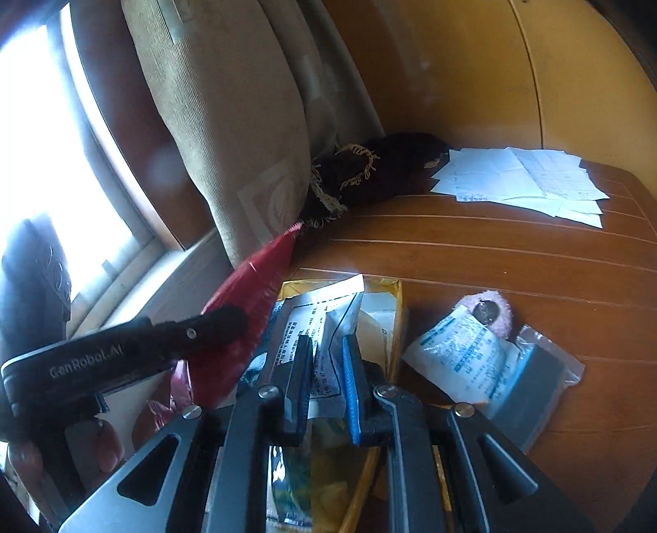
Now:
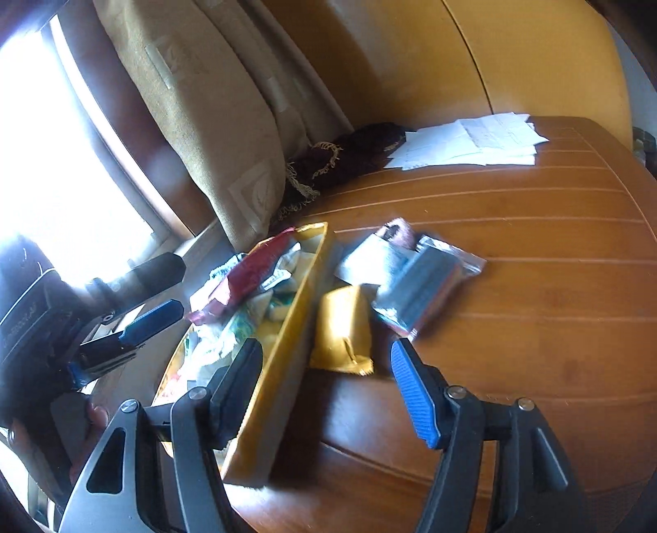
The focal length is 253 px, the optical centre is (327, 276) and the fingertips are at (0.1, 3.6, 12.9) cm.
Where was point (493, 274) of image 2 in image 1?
[591, 382]
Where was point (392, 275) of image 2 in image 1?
[493, 381]
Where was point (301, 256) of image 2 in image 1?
[360, 327]
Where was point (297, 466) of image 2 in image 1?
out of view
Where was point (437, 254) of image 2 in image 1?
[548, 359]
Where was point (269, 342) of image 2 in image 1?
[333, 497]
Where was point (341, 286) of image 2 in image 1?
[415, 380]
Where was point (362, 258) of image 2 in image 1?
[452, 348]
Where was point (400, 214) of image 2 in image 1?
[471, 271]
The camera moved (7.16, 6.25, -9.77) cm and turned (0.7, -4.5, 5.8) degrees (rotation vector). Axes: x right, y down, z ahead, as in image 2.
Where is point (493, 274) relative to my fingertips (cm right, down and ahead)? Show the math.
In image 1: (591, 382)
Lens distortion: too large to triangulate
Estimated depth ≈ 19.0 cm
Right of the camera ≈ 14.9 cm
Down from the camera ≈ -0.2 cm
Offset = (right, down, depth) - fingertips = (14.9, -0.2, 19.0) - (0.1, 3.6, 12.9) = (14.8, -3.8, 6.1) cm
Between the fingers? no
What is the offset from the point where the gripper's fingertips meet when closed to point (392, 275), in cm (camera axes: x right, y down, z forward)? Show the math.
In image 1: (493, 381)
Lens distortion: too large to triangulate
Estimated depth ≈ 22.2 cm
Right of the camera = (x - centre x) × depth / focal length = (392 - 327) × 22.2 / 253 = 5.7 cm
Down from the camera = (y - centre y) × depth / focal length = (275 - 276) × 22.2 / 253 = -0.1 cm
Offset = (right, down, depth) - fingertips = (5.7, -0.1, 22.2) - (0.1, 3.6, 12.9) = (5.6, -3.7, 9.3) cm
Between the fingers? no
